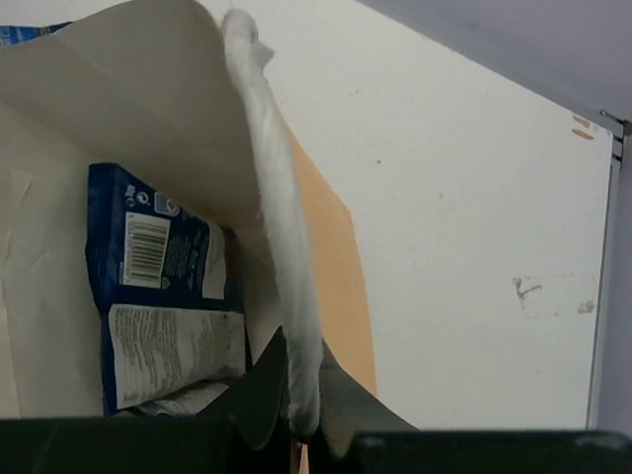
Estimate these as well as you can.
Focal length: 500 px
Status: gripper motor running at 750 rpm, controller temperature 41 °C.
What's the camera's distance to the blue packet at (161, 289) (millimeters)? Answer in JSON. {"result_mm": 286}
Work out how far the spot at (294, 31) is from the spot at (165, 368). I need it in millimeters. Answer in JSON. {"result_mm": 402}
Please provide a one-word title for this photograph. Packaging
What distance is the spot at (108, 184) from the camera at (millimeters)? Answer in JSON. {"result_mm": 267}
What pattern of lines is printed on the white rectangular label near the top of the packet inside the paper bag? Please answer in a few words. A black-and-white striped barcode.
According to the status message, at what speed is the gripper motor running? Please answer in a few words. 750 rpm.
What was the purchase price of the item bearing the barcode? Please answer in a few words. The photo cannot show its price.
